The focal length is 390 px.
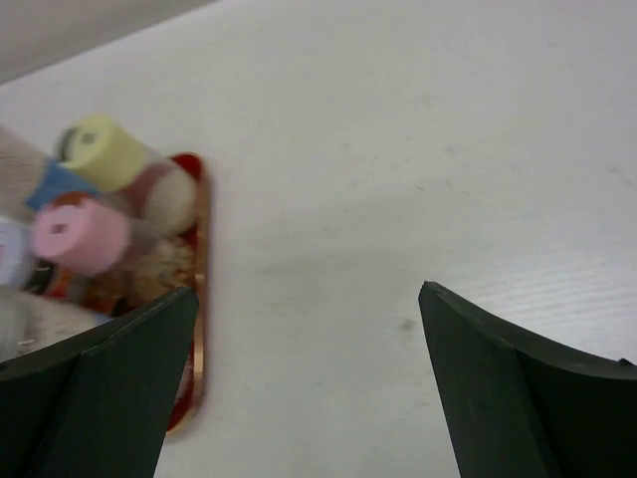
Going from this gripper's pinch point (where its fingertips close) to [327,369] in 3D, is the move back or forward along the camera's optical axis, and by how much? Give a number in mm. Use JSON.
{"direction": "forward", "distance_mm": 116}

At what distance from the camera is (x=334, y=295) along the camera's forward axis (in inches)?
11.22

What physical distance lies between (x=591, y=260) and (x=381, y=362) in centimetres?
14.6

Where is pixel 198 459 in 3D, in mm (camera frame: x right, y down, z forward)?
(-84, 150, 268)

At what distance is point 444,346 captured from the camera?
0.393ft

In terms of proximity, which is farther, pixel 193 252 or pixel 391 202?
pixel 193 252

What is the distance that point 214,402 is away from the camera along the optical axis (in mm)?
281

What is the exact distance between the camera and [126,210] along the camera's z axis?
300 millimetres

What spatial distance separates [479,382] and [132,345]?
8.7 cm

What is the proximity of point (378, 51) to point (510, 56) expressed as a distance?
0.115 meters

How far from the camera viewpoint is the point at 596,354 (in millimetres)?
222

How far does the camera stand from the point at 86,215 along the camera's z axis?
0.778ft

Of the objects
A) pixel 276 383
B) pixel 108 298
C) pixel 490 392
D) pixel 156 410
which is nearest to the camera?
pixel 490 392

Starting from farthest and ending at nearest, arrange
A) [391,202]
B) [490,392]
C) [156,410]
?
1. [391,202]
2. [156,410]
3. [490,392]

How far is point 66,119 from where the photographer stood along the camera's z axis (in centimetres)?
48.6

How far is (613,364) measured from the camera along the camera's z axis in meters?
0.071

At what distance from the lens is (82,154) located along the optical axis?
26.2cm

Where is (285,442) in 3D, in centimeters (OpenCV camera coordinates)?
(-2.3, 13.1, 25.5)

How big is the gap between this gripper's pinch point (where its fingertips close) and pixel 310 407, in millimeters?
143

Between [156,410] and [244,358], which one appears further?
[244,358]

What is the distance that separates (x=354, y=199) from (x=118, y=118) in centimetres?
31.6

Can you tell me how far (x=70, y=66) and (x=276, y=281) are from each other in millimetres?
475

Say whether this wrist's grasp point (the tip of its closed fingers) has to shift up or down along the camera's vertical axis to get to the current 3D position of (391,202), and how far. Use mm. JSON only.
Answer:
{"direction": "up", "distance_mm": 50}

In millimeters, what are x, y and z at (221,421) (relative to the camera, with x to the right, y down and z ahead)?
(-70, 126, 274)

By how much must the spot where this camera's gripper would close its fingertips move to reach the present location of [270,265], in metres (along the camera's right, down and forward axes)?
(-0.035, -0.001, 0.162)

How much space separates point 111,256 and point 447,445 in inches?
9.38

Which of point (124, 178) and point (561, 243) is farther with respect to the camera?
point (124, 178)
